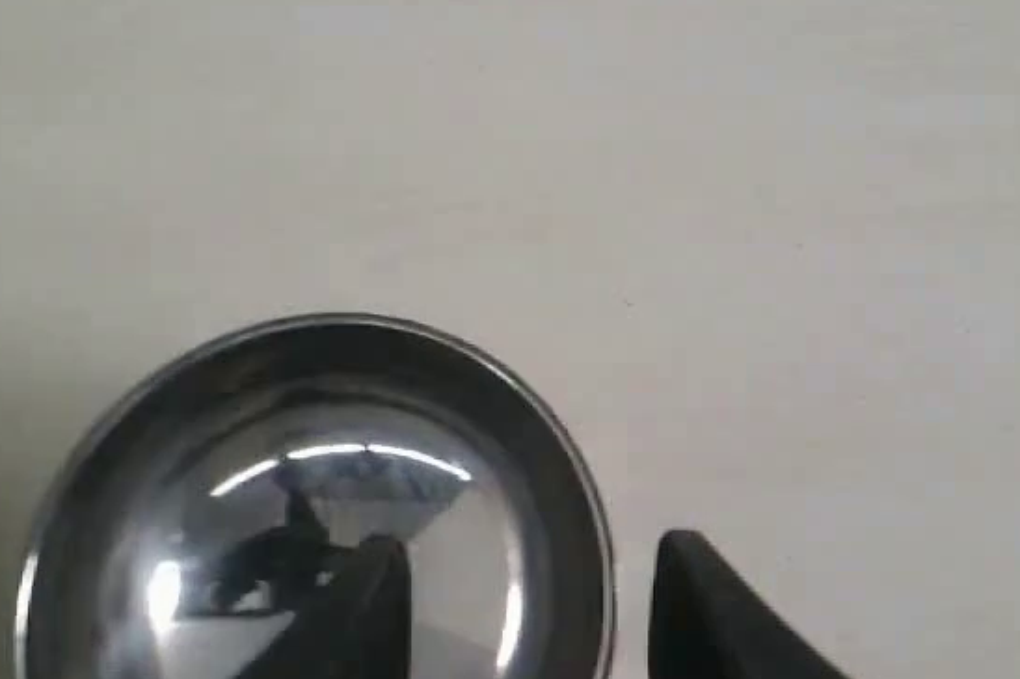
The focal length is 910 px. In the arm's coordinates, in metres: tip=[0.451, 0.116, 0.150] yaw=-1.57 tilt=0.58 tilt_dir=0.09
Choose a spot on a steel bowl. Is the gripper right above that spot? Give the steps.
Steel bowl: pixel (313, 562)
Where the gripper would land: (550, 580)
Error right in the picture: about -0.068 m
Error up in the picture: about 0.004 m
Picture right, in the arm's axes = (cos(yaw), sin(yaw)) = (cos(-1.57), sin(-1.57)) = (0.001, -1.000)
Picture up, in the arm's axes = (-sin(yaw), cos(yaw)) = (1.000, 0.001)
Move = error right * picture right + error up * picture up = -0.068 * (0.001, -1.000) + 0.004 * (1.000, 0.001) = (0.004, 0.068) m
Target = tip + move = (0.451, 0.116) + (0.004, 0.068) = (0.455, 0.184) m
Distance to move = sqrt(0.004^2 + 0.068^2) = 0.068 m
Lined up (within 0.02 m)? 0.068 >= 0.02, so no
